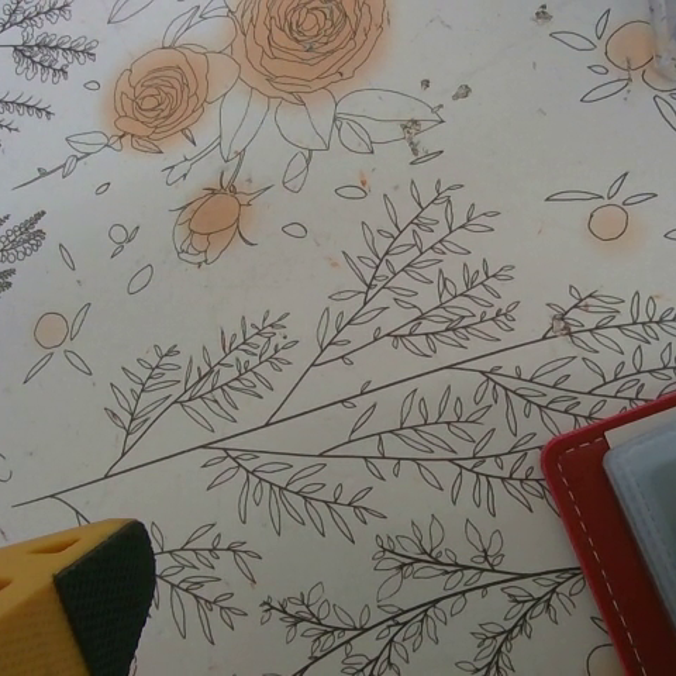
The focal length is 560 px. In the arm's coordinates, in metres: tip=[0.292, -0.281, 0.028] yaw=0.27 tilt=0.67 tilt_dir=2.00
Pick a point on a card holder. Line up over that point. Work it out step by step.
Card holder: pixel (672, 475)
Going straight down, the gripper lands at: (430, 529)
Gap right in the picture ~ 0.045 m
Gap up in the picture ~ 0.010 m
Picture right, in the arm's axes = (cos(yaw), sin(yaw)) = (cos(0.27), sin(0.27)) = (0.964, 0.267)
Picture up, in the arm's axes = (-sin(yaw), cos(yaw)) = (-0.267, 0.964)
Move = gap right * picture right + gap up * picture up = 0.045 * (0.964, 0.267) + 0.010 * (-0.267, 0.964) = (0.041, 0.022) m
New position = tip + move = (0.292, -0.281) + (0.041, 0.022) = (0.333, -0.259) m
Length of the move = sqrt(0.041**2 + 0.022**2) = 0.047 m
Already lined up (within 0.02 m)? 0.047 >= 0.02, so no
